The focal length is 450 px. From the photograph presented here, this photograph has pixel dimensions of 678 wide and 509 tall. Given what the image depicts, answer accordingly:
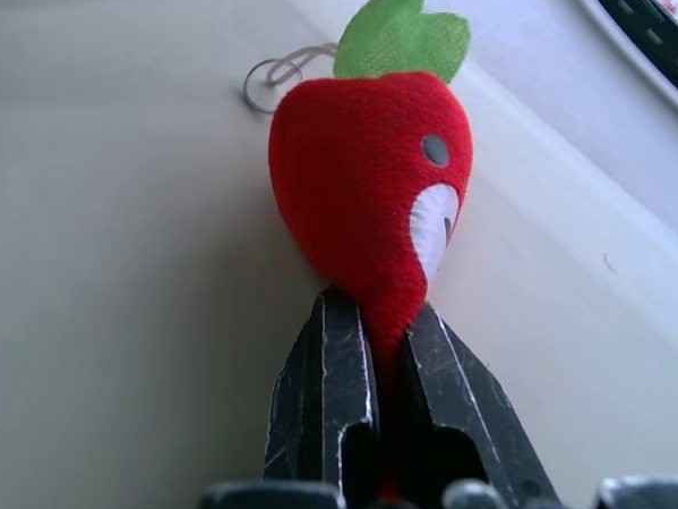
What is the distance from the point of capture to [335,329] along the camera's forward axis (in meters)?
0.072

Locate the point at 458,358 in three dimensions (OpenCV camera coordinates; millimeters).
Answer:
(18, 16, 68)

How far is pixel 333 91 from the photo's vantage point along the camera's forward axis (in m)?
0.091

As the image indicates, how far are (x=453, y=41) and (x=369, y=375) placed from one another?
9.5 cm

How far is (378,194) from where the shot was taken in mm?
82

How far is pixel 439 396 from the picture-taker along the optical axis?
2.45 inches

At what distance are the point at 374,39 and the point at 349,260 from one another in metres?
0.062

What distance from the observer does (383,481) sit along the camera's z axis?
0.068 metres

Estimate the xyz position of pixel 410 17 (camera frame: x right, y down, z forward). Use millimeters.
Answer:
(18, -59, 110)

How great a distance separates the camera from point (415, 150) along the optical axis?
0.085m

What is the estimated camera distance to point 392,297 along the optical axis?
0.076 meters

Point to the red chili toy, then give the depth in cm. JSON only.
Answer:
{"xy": [365, 194], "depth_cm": 8.2}

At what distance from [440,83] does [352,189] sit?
3.3 cm

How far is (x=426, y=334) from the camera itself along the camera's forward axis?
0.071 m

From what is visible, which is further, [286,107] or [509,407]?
[286,107]

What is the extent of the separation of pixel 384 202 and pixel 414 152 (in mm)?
12

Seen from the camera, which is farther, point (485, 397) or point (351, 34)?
point (351, 34)

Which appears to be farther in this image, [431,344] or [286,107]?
[286,107]
